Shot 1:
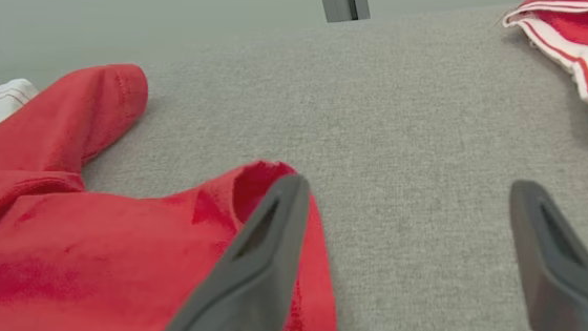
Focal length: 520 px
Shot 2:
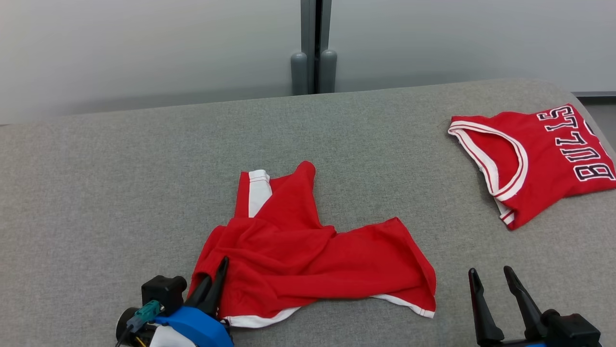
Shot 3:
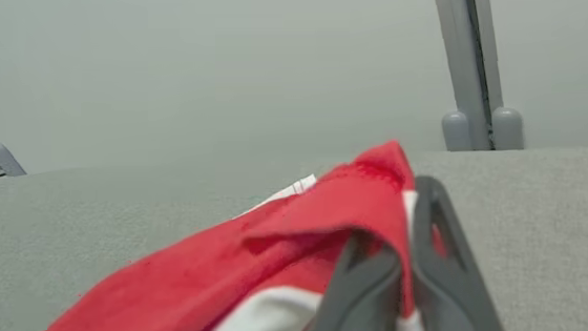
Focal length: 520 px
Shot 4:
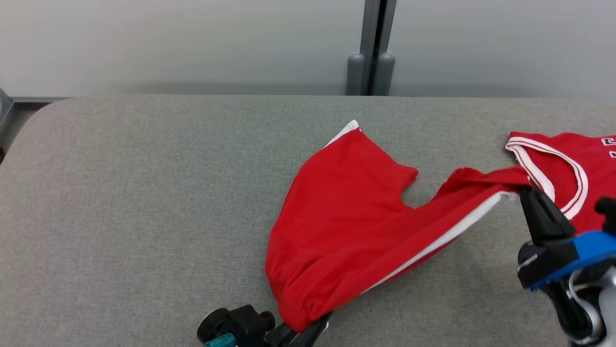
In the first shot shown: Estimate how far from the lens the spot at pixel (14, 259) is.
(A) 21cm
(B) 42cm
A
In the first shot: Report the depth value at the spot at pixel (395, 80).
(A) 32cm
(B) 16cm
A
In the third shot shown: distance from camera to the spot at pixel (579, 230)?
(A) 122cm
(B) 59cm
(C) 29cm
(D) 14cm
C
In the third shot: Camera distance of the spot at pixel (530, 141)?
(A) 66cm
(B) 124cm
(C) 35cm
A
